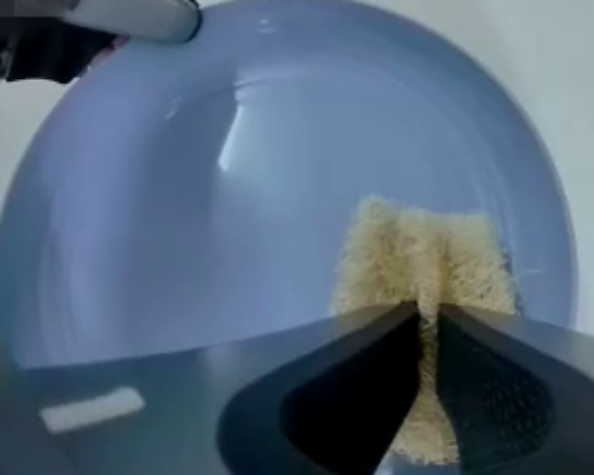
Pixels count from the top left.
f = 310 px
[request] Distance between pixel [450, 197] and the plate at [222, 181] please
(in cm) Just the number.
[reply] 11.1
[request] How far is pixel [256, 390] from where the picture was taken, in cm? Just the number.
[reply] 6.8
[request] Which object, the plate at [222, 181] or pixel [431, 109], has more distance to the camera?
[reply] plate at [222, 181]
[request] Compute the depth of the sponge at [423, 266] in camera coordinates. (in cm) Just the number.
[reply] 11.7
[request] Depth-wise, pixel [287, 11] or pixel [450, 197]: which comes first?
[reply] pixel [450, 197]
[request] How far into the scene is pixel [450, 174], counting from the camera, in cm? Just the number.
[reply] 13.0
[request] How far is pixel [381, 38] located from the sponge at [423, 266], in cm? Just the number.
[reply] 11.9
[request] In this picture, how far from the camera is pixel [352, 197], in cm? Just the number.
[reply] 14.7
